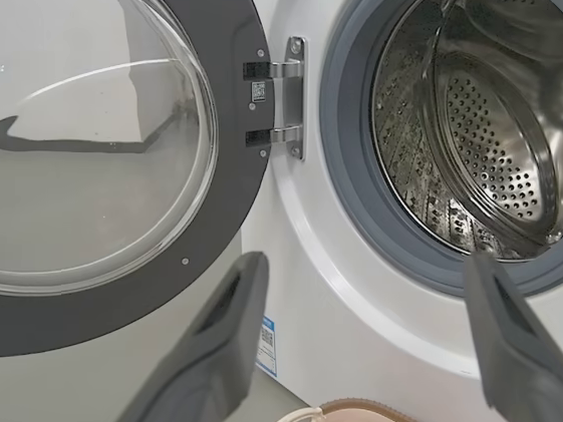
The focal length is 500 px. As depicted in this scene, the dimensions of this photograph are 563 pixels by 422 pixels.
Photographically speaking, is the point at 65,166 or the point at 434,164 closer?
the point at 65,166

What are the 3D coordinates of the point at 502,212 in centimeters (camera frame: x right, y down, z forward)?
(33.9, 0.3, 72.7)

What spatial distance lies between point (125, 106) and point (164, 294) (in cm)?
20.8

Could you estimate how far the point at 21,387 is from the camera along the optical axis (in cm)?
77.7

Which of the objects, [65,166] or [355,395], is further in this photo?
[355,395]

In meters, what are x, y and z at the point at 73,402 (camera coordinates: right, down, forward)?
(-0.293, 0.271, 0.749)

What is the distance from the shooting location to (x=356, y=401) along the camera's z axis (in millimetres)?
547

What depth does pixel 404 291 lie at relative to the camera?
0.521 metres

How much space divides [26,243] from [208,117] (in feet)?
0.632

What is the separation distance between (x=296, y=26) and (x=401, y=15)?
11.1 cm

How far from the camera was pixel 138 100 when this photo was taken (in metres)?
0.449

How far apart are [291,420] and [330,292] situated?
0.146 metres

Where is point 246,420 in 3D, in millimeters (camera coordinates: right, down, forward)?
(-47, 282, 687)

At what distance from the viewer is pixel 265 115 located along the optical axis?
529 mm

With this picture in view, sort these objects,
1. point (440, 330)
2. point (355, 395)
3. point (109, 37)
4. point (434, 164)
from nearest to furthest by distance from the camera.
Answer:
point (109, 37) → point (440, 330) → point (355, 395) → point (434, 164)

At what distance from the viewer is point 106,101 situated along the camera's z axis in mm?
436

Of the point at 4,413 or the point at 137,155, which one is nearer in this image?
the point at 137,155

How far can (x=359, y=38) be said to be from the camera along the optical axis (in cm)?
47.1

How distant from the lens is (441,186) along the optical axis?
736 millimetres

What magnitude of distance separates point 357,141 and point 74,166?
0.934 feet

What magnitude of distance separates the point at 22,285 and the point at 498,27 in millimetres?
631

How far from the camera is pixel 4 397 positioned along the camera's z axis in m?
0.761

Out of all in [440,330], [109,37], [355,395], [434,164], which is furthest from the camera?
[434,164]
